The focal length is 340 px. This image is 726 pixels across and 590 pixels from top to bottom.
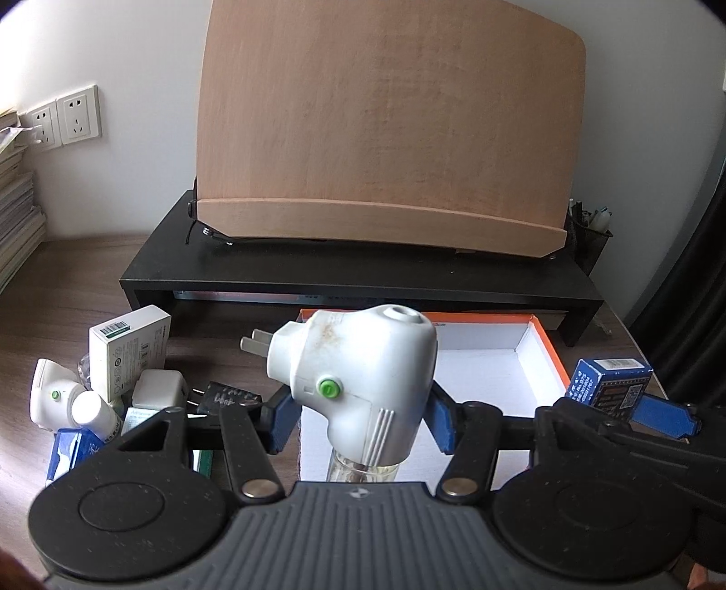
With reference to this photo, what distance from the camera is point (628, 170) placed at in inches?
16.00

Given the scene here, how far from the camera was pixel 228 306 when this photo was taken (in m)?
0.343

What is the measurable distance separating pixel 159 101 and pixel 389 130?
31.1cm

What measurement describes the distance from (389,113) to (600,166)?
0.393 m

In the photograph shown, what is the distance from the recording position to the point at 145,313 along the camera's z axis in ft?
0.794

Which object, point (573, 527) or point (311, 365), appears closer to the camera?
point (573, 527)

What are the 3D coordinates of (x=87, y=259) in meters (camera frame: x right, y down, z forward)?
(-0.407, -0.075, 0.379)

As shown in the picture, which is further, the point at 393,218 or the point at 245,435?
the point at 393,218

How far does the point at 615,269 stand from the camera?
55.0cm

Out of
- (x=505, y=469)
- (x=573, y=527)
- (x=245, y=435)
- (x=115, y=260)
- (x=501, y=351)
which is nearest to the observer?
(x=573, y=527)

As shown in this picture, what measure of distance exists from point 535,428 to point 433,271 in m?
0.223

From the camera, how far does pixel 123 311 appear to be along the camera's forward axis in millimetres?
317

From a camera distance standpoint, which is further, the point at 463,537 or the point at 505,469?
the point at 505,469

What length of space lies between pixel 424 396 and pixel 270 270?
0.196 metres

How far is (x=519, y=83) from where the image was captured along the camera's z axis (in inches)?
9.84

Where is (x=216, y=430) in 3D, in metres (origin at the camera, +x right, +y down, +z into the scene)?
(-0.043, 0.036, 0.091)

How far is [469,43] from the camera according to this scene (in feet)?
0.757

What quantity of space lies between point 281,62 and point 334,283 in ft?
0.672

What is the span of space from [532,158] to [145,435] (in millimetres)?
368

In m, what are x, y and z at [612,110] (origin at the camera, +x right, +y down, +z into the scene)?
(0.387, -0.306, 0.340)

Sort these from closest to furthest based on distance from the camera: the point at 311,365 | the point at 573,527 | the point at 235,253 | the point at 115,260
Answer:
the point at 573,527 < the point at 311,365 < the point at 235,253 < the point at 115,260

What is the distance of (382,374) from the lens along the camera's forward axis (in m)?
0.112

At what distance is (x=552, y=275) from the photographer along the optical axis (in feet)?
1.051
